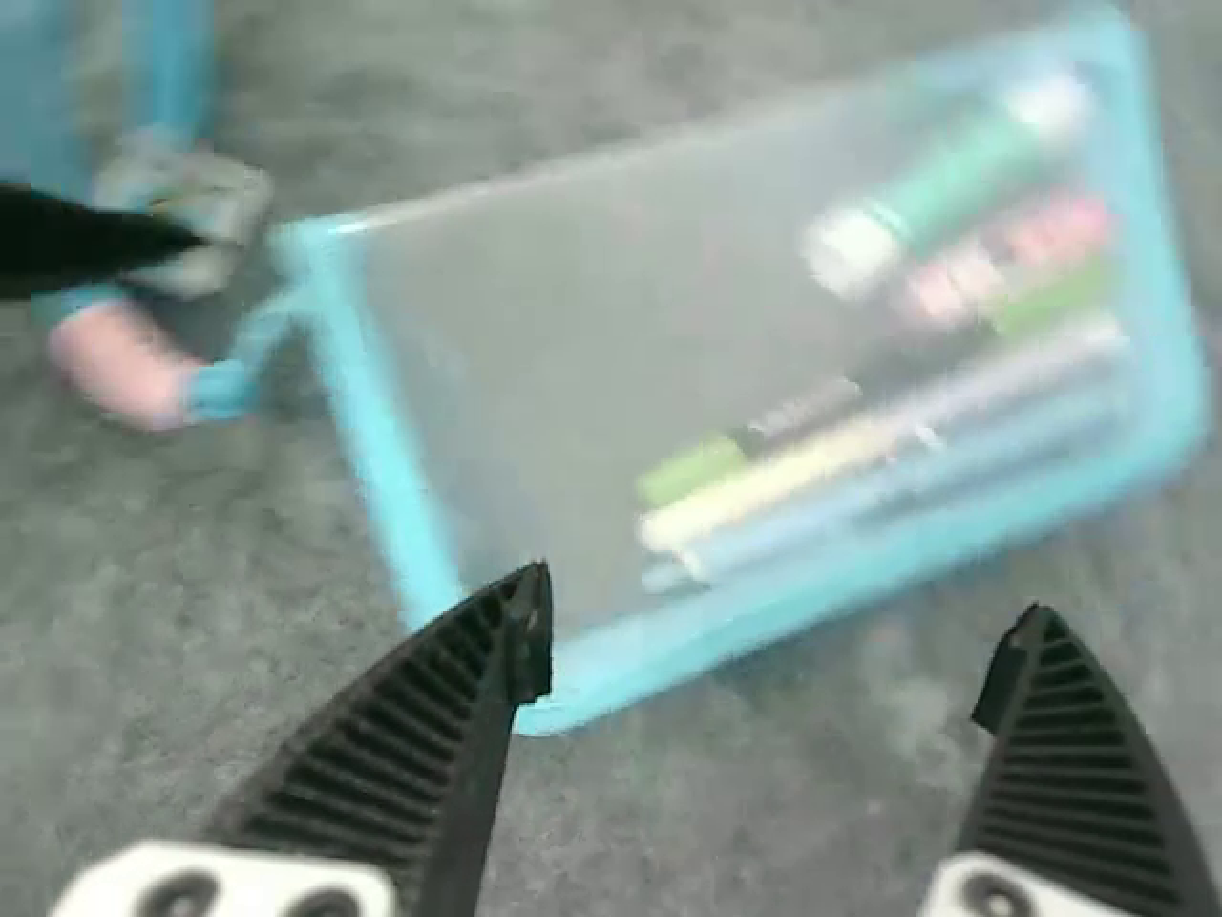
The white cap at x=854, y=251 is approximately 0.9 in in width.
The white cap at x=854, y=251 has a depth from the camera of 9.0 in.
